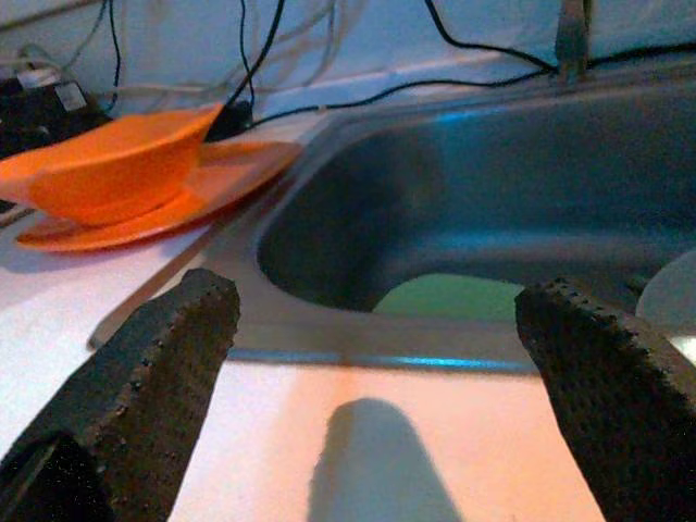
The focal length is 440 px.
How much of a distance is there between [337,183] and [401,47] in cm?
22.5

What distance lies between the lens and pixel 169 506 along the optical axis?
0.231 ft

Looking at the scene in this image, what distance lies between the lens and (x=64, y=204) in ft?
1.02

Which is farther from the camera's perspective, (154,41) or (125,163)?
(154,41)

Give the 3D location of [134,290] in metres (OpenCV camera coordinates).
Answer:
(-0.122, 0.019, 0.249)

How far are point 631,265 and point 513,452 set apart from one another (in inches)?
15.63

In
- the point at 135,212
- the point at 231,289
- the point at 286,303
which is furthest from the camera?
the point at 135,212

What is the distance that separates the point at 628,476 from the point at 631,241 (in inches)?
17.74

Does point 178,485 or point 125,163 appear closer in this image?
point 178,485

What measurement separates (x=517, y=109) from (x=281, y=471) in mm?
424

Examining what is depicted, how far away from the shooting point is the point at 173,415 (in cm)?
7.0

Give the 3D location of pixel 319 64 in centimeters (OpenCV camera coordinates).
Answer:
(-3.6, -25.1, 56.5)

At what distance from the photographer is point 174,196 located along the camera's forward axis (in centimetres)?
36.7

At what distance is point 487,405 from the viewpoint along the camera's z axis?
0.13 m

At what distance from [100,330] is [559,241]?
43.6cm

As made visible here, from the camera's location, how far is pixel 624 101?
1.337 ft

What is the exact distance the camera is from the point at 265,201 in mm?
337

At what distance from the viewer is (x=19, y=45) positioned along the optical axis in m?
0.69

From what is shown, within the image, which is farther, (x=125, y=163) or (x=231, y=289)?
(x=125, y=163)

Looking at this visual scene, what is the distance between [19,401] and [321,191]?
0.878ft

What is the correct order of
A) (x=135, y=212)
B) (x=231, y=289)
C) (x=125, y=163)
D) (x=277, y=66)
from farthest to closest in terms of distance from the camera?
(x=277, y=66) > (x=135, y=212) > (x=125, y=163) > (x=231, y=289)

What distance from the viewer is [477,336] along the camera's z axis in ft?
0.51

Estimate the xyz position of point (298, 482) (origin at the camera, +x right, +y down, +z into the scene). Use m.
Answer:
(-0.014, 0.064, 0.125)
